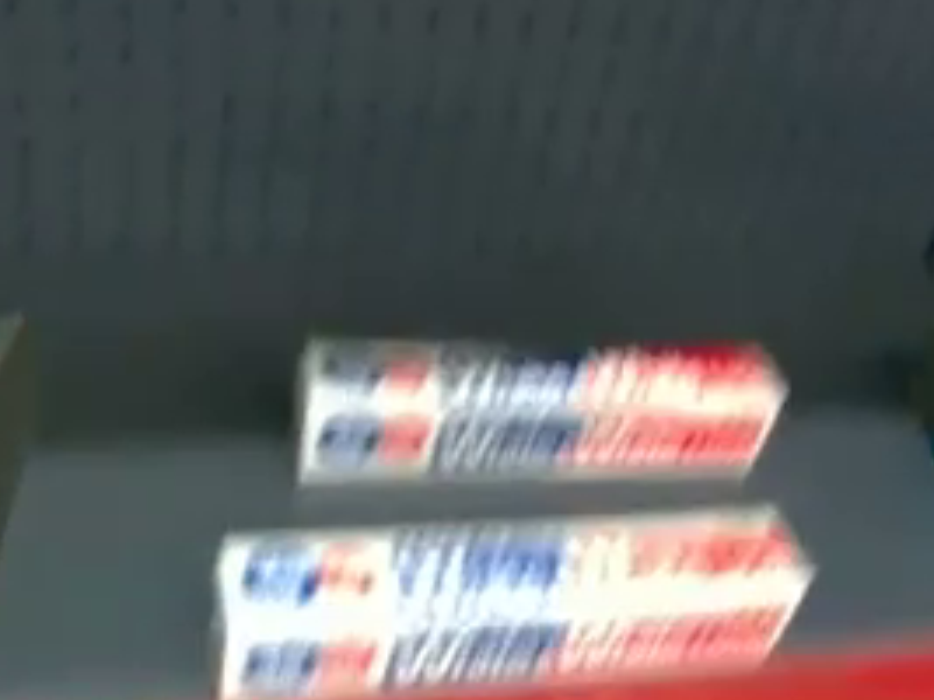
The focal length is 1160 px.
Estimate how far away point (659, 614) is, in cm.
40.0
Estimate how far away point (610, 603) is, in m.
0.392
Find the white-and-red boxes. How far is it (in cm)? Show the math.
Position in the image: (512, 603)
Endpoints: (215, 624), (811, 571)
Span in pixels = √((811 − 215)² + (624 − 571)²) = 598 px
True span ≈ 21.2 cm
Distance from the camera = focal length × true span / span in pixels = 1160 × 21.2 / 598 = 41.1 cm
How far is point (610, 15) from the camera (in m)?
0.590
